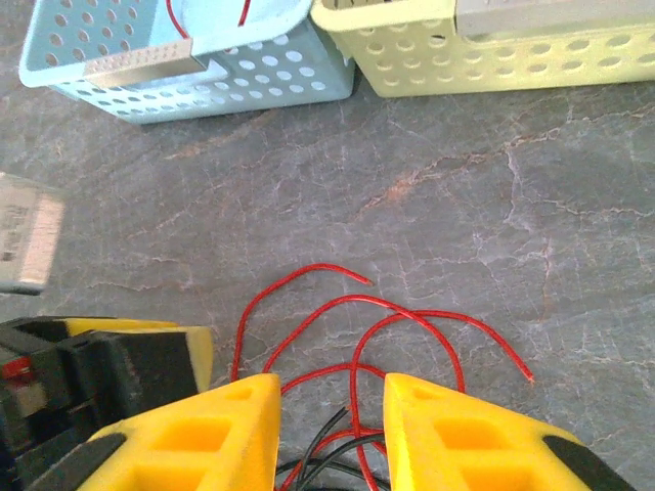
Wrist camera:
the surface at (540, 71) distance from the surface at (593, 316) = 121 millimeters
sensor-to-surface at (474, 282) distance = 208 millimeters
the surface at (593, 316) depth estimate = 186 millimeters
